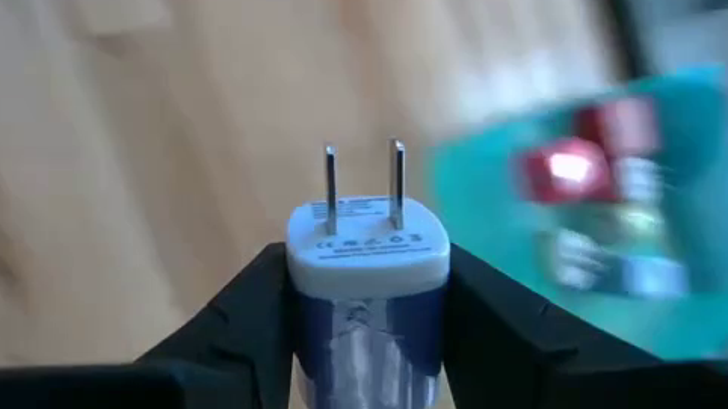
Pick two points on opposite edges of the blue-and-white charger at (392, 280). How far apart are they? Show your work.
Physical span ≈ 2.6 cm
Opposite edges: (294, 291), (447, 274)
Apparent span = √((447 - 294)² + (291 - 274)²) = 154 px
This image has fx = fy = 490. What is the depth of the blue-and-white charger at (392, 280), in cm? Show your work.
Distance from the camera = focal length × physical span / apparent span = 490 × 2.6 / 154 = 8.3 cm
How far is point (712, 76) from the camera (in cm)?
34.1
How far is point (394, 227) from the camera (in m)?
0.091
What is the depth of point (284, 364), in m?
0.084
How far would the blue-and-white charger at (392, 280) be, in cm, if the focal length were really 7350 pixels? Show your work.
Distance from the camera = focal length × physical span / apparent span = 7350 × 2.6 / 154 = 124.1 cm
